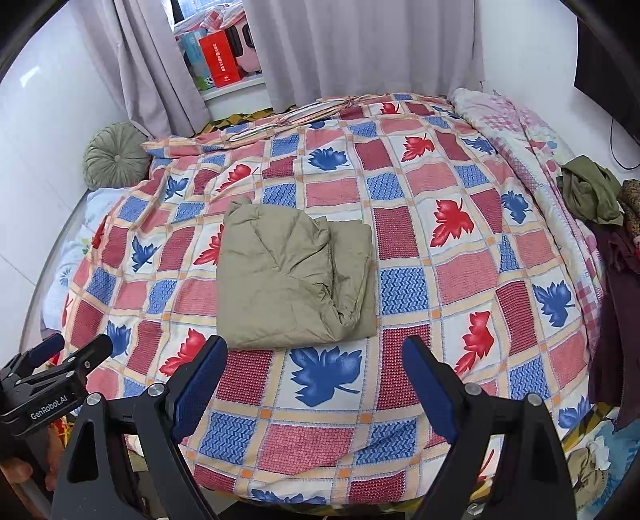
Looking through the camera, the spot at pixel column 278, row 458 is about 33.0 cm away.
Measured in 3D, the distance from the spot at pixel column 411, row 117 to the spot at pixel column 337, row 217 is 56.1 cm.
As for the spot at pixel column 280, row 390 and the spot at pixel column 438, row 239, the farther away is the spot at pixel column 438, row 239.
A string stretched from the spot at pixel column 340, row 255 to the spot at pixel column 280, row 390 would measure 26.8 cm.
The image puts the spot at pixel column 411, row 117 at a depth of 73.9 cm.
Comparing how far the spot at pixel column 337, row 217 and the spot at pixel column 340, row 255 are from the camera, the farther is the spot at pixel column 337, row 217.
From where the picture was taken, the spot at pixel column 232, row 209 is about 54.0 cm away.
